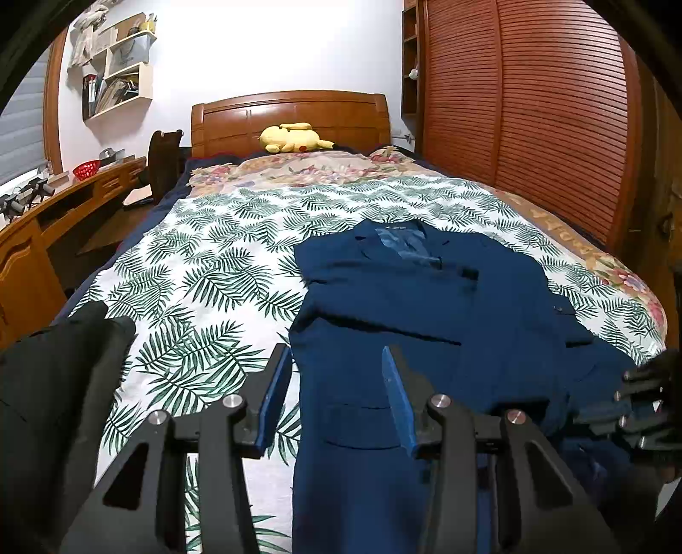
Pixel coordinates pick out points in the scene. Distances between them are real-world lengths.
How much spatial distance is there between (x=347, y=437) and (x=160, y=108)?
7.230 ft

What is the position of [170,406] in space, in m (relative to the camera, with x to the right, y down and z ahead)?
(-0.182, 0.133, 0.216)

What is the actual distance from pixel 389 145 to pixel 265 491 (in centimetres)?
199.1

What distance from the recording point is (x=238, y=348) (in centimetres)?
30.4

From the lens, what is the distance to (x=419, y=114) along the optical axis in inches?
57.15

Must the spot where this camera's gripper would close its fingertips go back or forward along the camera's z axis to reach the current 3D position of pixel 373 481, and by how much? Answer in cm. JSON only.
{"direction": "forward", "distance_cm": 3.0}

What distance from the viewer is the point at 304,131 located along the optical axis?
149.2 cm

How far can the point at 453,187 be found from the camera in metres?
0.853

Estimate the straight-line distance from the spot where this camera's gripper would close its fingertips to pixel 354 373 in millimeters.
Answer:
147

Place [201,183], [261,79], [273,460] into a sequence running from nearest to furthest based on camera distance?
1. [273,460]
2. [201,183]
3. [261,79]

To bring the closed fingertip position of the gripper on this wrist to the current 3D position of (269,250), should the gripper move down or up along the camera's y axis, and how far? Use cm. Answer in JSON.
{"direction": "up", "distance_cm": 10.3}

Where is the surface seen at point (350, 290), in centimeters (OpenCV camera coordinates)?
(1.6, 1.0, 36.8)

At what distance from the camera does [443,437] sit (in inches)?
2.37

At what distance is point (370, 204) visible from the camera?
0.739 m

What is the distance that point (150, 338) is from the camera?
0.940 ft

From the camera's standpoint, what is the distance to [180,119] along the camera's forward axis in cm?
136.4

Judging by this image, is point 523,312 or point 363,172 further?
point 363,172

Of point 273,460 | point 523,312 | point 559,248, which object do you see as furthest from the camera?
point 559,248

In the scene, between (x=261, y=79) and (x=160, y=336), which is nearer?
(x=160, y=336)

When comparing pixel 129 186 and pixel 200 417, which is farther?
pixel 129 186

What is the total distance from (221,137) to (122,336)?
1684 millimetres

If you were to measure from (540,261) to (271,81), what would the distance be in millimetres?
1946

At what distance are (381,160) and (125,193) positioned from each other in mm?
1687

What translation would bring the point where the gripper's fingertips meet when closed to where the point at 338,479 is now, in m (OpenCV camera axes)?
(-0.001, 0.113, 0.026)

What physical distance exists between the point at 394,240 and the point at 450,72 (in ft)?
4.529

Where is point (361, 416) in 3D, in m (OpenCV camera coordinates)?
(0.020, 0.121, 0.217)

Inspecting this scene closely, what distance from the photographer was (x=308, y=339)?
11.98 inches
